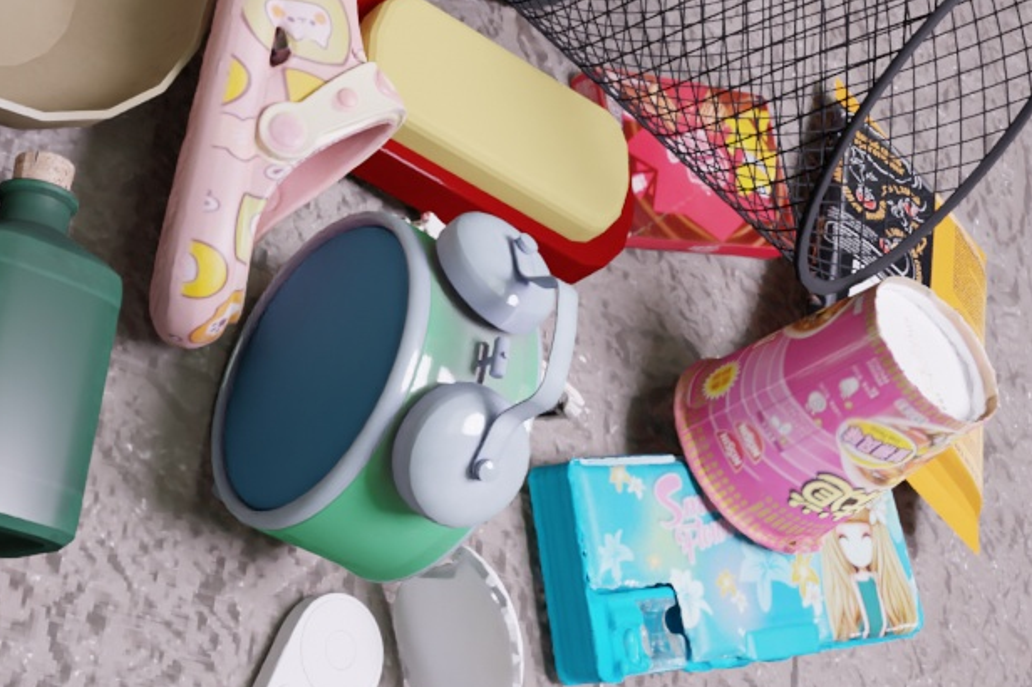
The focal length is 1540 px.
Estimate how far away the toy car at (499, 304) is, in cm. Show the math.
Edges: (472, 212), (543, 415)
Real size ≈ 9.2 cm
Size in pixels = √((543 - 472)² + (415 - 212)²) = 215 px
Depth = focal length × real size / size in pixels = 1540 × 9.2 / 215 = 65.9 cm
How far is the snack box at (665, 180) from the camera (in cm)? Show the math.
Edges: (569, 77), (768, 259)
Real size ≈ 13.8 cm
Size in pixels = √((768 - 569)² + (259 - 77)²) = 270 px
Depth = focal length × real size / size in pixels = 1540 × 13.8 / 270 = 78.7 cm
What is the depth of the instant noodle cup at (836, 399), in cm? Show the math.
Edges: (705, 497), (957, 311)
Real size ≈ 13.8 cm
Size in pixels = √((957 - 705)² + (497 - 311)²) = 313 px
Depth = focal length × real size / size in pixels = 1540 × 13.8 / 313 = 67.9 cm
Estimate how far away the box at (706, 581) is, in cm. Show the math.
Edges: (542, 579), (902, 529)
Real size ≈ 16.7 cm
Size in pixels = √((902 - 542)² + (579 - 529)²) = 363 px
Depth = focal length × real size / size in pixels = 1540 × 16.7 / 363 = 70.8 cm
